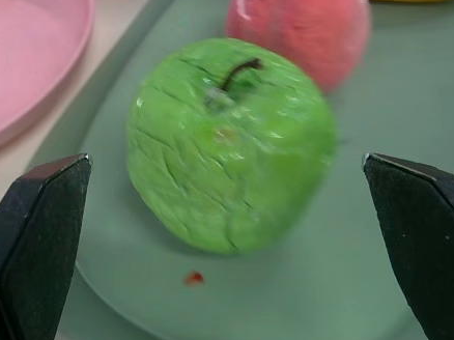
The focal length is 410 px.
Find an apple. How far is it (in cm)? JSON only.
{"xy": [230, 130], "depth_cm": 12.1}
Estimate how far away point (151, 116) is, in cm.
13.3
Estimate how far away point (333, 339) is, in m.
0.138
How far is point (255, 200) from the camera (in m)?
0.124
